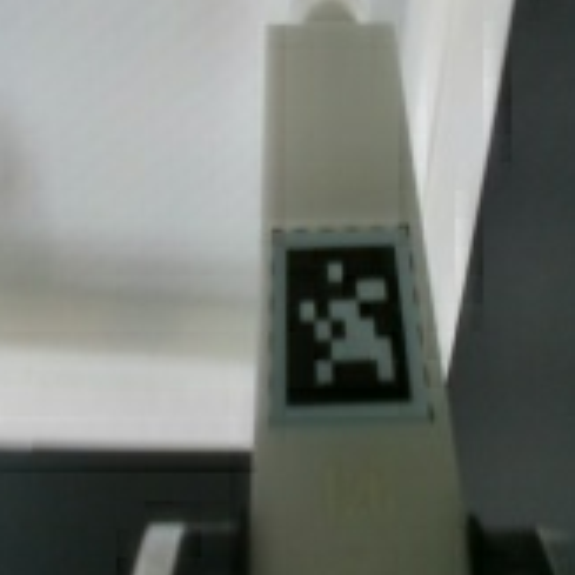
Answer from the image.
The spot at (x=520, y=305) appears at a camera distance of 26.3 centimeters.
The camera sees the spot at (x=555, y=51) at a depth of 22.0 centimeters.
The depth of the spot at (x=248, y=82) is 21.6 centimeters.
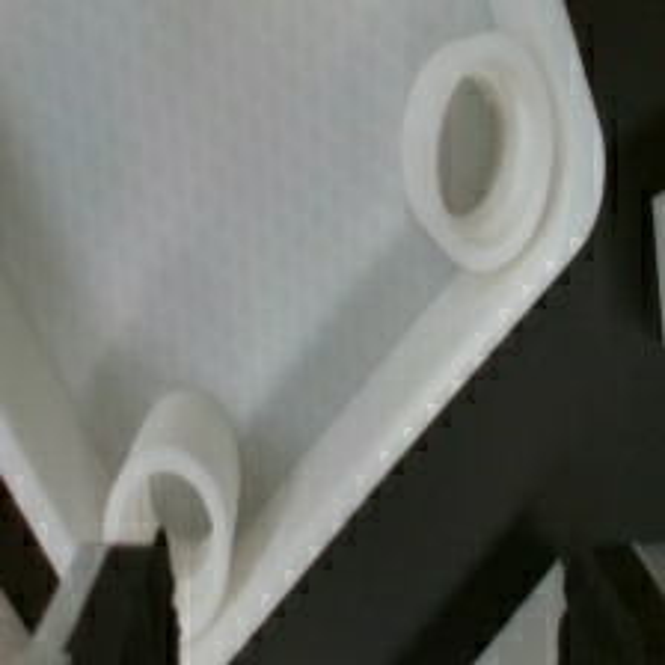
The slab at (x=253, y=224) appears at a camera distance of 14.2 centimeters.
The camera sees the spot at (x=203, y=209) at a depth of 14.1 centimeters.
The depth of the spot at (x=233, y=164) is 13.9 centimeters.
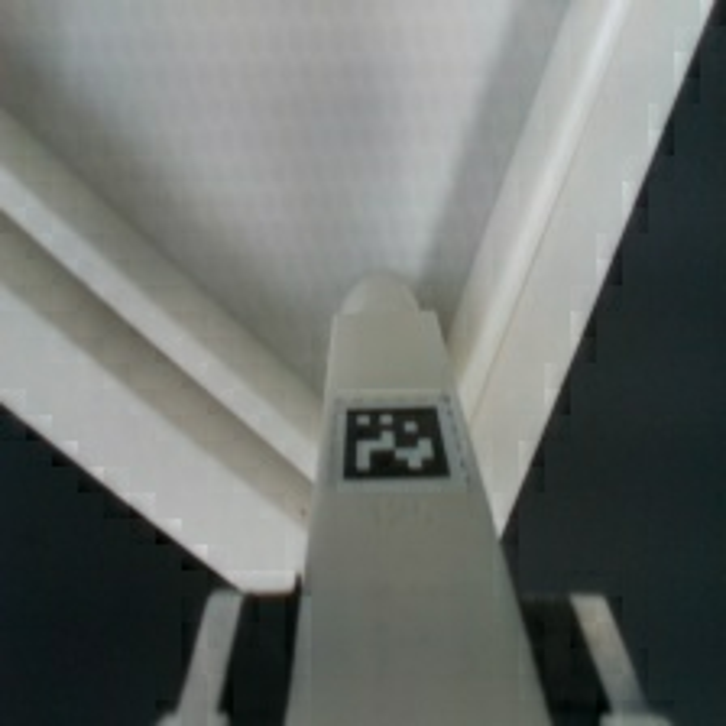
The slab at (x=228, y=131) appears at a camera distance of 16.9 centimeters.
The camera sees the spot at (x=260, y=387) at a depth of 16.4 centimeters.
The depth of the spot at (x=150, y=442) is 15.8 centimeters.
